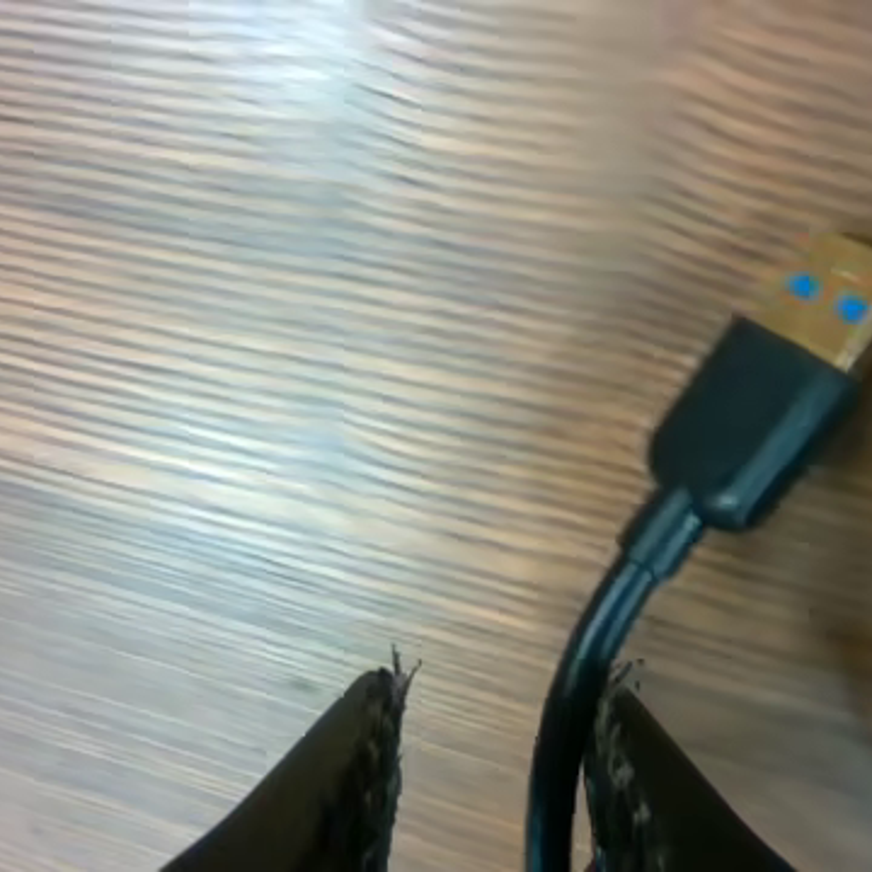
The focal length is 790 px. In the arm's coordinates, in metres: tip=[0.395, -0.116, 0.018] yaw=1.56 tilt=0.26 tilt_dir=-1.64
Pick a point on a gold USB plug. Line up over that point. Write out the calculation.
Gold USB plug: pixel (798, 364)
Going straight down, the gripper lands at: (541, 585)
Offset right in the picture ≈ 0.030 m
Offset up in the picture ≈ 0.042 m
Picture right, in the arm's axes = (cos(yaw), sin(yaw)) = (cos(1.56), sin(1.56)) = (0.011, 1.000)
Picture up, in the arm's axes = (-sin(yaw), cos(yaw)) = (-1.000, 0.011)
Move = offset right × picture right + offset up × picture up = 0.030 × (0.011, 1.000) + 0.042 × (-1.000, 0.011) = (-0.042, 0.030) m
New position = tip + move = (0.395, -0.116) + (-0.042, 0.030) = (0.353, -0.086) m
Length of the move = √((-0.042)² + 0.030²) = 0.052 m
Lined up before the move (within 0.02 m)? 0.052 ≥ 0.02, so no
